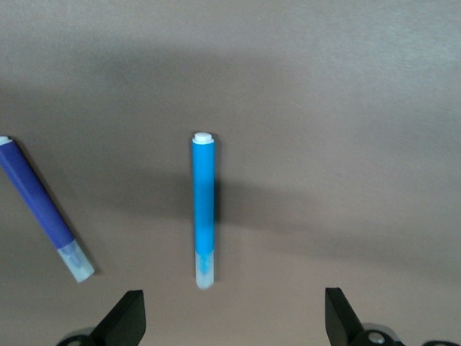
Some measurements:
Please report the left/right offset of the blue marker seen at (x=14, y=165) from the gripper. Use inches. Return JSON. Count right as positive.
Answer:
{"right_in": -6.7}
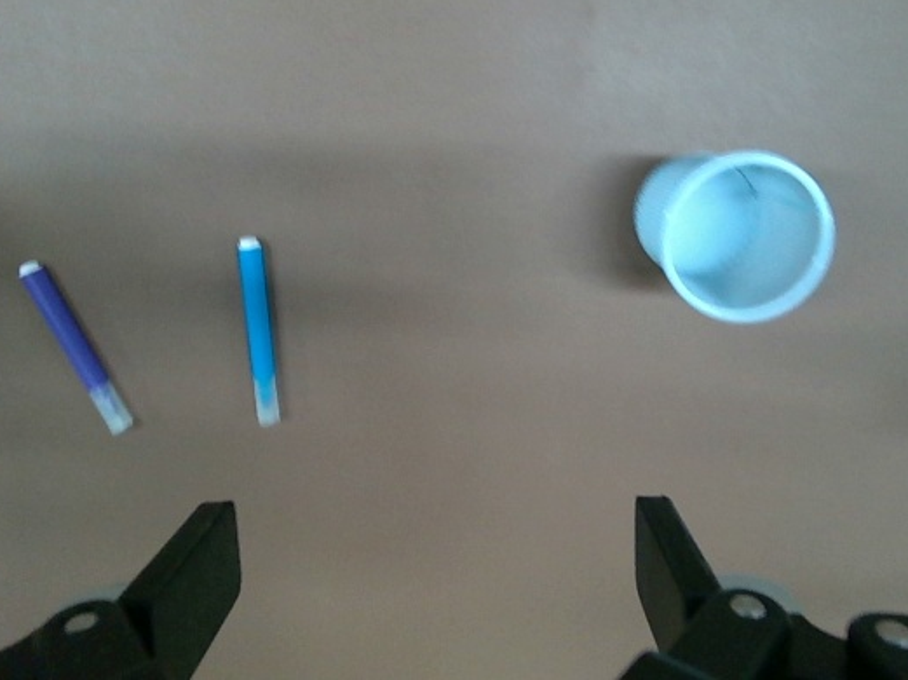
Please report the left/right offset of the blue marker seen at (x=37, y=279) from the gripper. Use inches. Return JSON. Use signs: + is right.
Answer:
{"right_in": -11.4}
